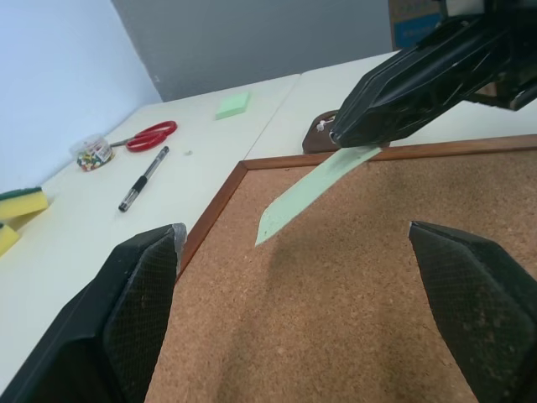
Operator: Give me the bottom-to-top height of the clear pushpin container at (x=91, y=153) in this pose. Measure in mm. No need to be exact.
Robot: The clear pushpin container at (x=91, y=153) stands 37 millimetres high.
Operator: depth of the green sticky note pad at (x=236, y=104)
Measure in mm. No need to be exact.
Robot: The green sticky note pad at (x=236, y=104) lies at roughly 567 millimetres from the camera.
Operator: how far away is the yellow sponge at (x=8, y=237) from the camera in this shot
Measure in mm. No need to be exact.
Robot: The yellow sponge at (x=8, y=237) appears at a camera distance of 412 millimetres.
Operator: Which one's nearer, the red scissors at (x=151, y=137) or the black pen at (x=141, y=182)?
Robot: Between the red scissors at (x=151, y=137) and the black pen at (x=141, y=182), the lens is nearest to the black pen.
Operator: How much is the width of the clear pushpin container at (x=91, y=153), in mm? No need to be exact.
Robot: The span of the clear pushpin container at (x=91, y=153) from edge to edge is 60 millimetres.
